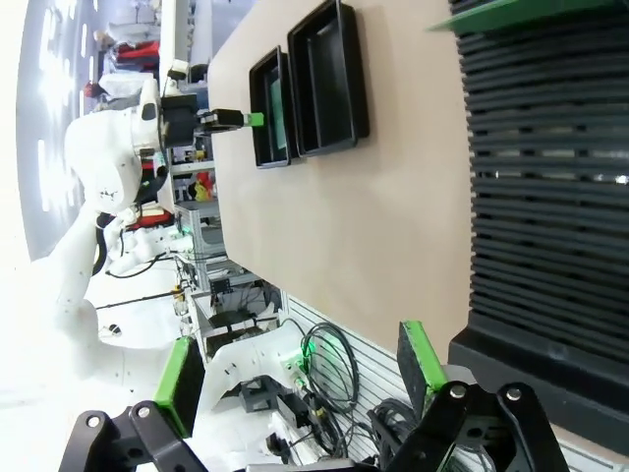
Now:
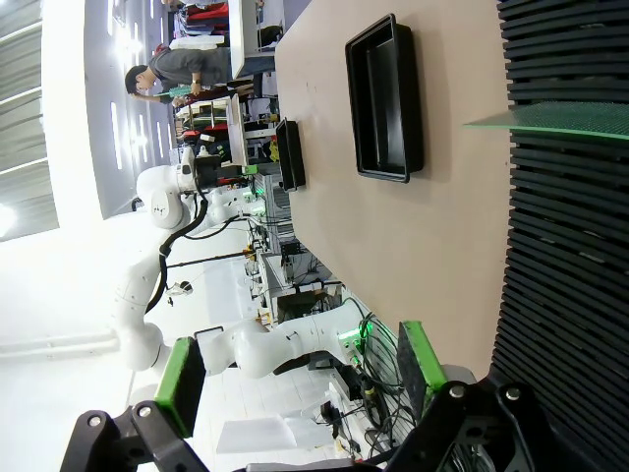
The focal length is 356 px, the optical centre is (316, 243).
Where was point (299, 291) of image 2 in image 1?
[231, 330]
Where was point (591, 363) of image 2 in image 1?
[585, 263]
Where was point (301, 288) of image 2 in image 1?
[233, 326]
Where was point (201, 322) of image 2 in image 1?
[133, 366]
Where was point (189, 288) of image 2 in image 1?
[117, 331]
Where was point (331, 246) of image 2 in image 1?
[268, 254]
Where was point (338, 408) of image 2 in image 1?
[285, 438]
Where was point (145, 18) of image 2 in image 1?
[77, 55]
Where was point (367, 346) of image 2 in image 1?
[310, 366]
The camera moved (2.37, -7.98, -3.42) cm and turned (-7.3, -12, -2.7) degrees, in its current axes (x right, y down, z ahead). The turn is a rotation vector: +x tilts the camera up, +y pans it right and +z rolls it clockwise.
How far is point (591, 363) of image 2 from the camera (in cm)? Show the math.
Match in image 1: (585, 263)
Lens distortion: too large to triangulate
Estimated depth ≈ 18.0 cm
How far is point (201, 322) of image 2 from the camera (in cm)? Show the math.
Match in image 1: (133, 366)
Lens distortion: too large to triangulate
Estimated depth ≈ 283.9 cm
